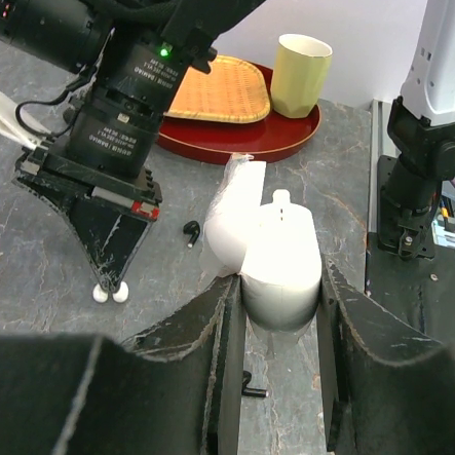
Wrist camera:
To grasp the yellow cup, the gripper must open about 79 millimeters.
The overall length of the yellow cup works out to 127 millimeters.
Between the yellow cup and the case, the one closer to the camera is the case.
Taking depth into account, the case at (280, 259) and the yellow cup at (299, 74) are 532 millimeters apart.
